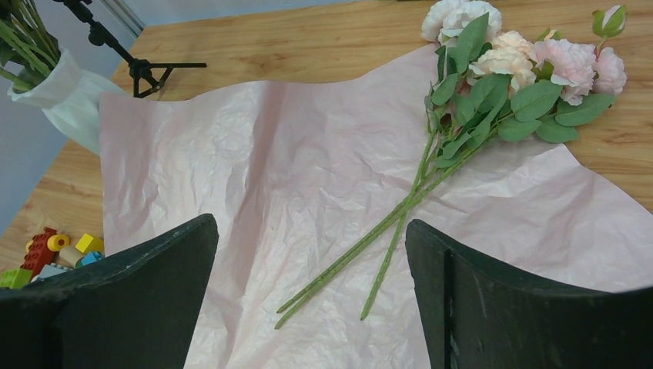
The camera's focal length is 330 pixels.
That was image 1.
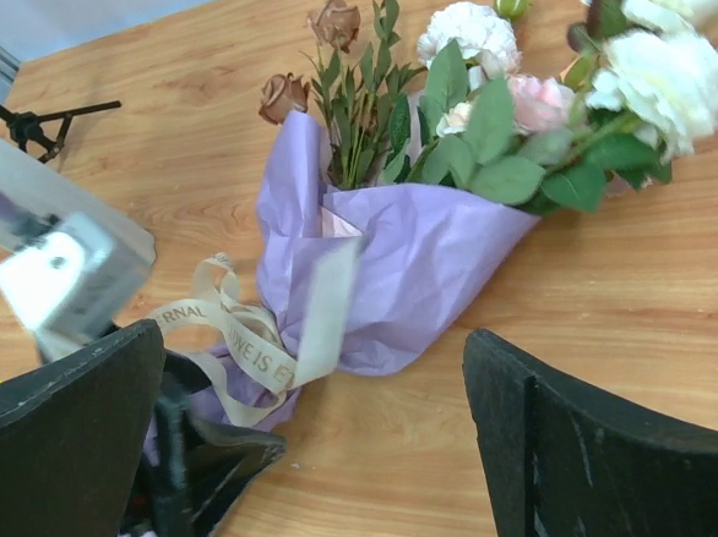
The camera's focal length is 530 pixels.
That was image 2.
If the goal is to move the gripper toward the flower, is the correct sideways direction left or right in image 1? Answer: right
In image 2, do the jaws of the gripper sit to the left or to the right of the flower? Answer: left
